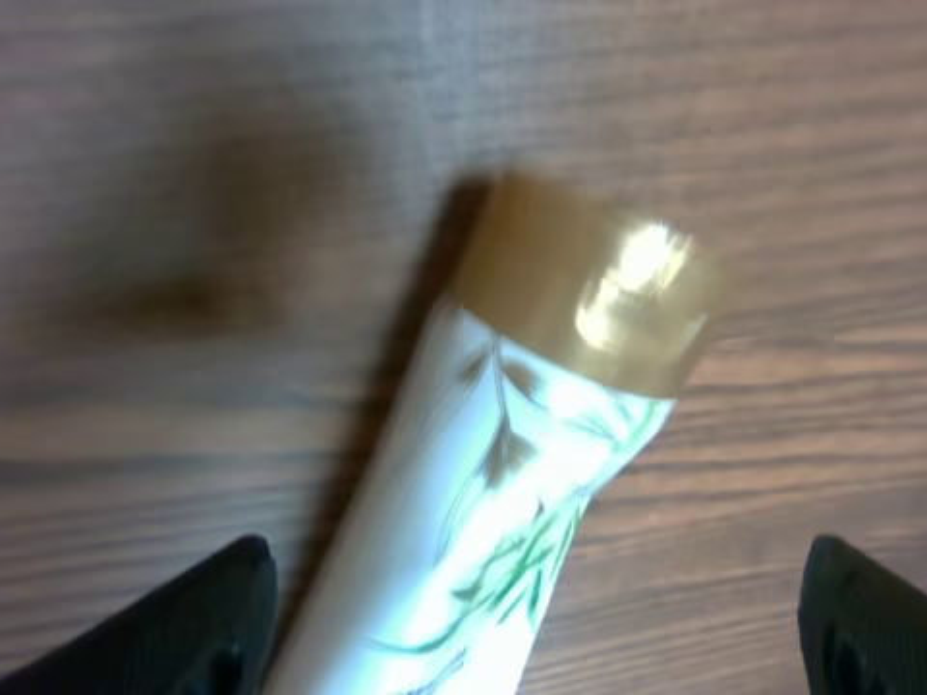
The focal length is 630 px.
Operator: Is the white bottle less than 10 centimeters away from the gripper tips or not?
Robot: Yes
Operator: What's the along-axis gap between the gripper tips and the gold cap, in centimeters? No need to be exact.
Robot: 3 centimeters
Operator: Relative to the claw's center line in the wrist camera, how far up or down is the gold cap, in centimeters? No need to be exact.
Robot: Up: 4 centimeters
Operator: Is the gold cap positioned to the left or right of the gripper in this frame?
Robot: Right
